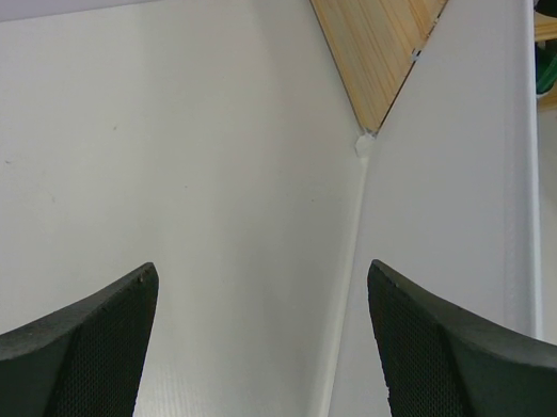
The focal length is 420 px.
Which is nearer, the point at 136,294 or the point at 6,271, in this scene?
the point at 136,294

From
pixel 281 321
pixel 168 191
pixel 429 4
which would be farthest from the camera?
pixel 168 191

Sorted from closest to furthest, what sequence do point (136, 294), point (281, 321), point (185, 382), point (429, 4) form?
point (136, 294) → point (429, 4) → point (185, 382) → point (281, 321)

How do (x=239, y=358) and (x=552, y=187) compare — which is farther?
(x=552, y=187)

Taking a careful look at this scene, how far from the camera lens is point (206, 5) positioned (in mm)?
601

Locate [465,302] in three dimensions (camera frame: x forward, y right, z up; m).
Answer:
(0.191, 0.085, -0.043)

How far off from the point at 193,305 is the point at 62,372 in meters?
0.37

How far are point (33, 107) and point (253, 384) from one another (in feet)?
1.39

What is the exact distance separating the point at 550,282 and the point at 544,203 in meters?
0.10

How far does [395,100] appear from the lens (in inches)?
17.53

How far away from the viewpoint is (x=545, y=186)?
537 millimetres

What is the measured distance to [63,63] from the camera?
54.1 cm

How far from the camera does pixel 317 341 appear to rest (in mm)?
435

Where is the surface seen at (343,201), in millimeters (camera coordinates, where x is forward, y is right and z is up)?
(501, 76, 9)

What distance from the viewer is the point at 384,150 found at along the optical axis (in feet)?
1.46

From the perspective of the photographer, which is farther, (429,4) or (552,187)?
(552,187)

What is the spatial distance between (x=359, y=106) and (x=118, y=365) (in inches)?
18.69

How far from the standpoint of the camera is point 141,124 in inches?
20.34

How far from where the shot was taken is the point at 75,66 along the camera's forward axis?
1.774ft

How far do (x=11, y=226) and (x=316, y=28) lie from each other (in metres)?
0.47

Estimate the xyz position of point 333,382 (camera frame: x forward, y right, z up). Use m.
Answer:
(0.422, 0.056, -0.177)

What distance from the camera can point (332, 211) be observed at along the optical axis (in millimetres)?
495

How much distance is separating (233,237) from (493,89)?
0.31 m
